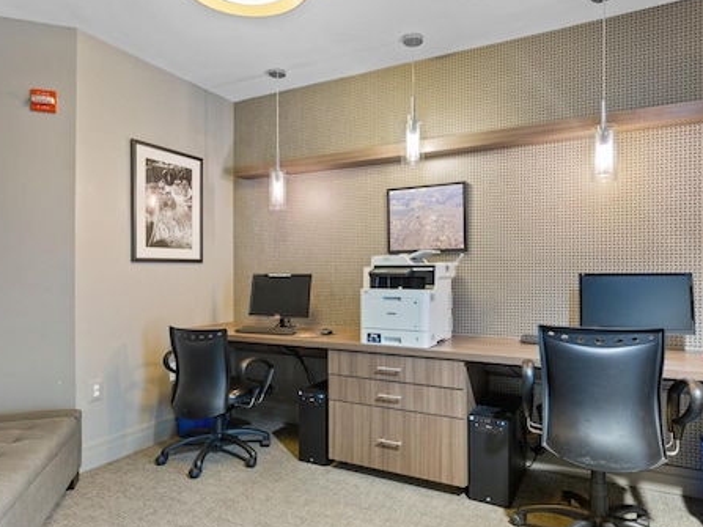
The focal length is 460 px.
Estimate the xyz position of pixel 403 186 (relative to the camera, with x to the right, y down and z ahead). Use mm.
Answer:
(401, -583, 3563)

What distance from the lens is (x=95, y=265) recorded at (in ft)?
10.2

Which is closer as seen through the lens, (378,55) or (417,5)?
(417,5)

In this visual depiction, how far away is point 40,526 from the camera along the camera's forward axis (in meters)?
2.15

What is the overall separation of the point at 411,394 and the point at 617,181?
1841 millimetres

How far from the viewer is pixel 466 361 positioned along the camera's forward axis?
258cm

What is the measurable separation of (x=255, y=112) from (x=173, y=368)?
240 cm

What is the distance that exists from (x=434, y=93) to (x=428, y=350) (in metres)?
1.96

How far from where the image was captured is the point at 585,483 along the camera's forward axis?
9.05 feet

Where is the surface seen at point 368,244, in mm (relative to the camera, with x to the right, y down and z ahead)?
(141, -143, 3701)

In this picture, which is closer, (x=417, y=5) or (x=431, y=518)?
(x=431, y=518)

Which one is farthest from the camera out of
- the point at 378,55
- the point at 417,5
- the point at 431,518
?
the point at 378,55

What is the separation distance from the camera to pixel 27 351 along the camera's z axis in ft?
9.45

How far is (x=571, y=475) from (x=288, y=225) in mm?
2866

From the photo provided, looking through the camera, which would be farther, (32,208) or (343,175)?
(343,175)

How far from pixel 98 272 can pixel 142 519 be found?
63.7 inches

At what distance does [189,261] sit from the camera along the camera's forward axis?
3831 millimetres

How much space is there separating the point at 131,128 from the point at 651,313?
3.61 metres

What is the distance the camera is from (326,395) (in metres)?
3.08

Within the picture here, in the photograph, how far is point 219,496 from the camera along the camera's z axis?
2609 mm

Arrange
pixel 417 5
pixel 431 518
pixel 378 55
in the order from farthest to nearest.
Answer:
pixel 378 55, pixel 417 5, pixel 431 518

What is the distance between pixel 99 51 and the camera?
126 inches

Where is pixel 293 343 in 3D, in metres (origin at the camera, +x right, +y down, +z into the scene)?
(-0.39, 0.55, 3.10)
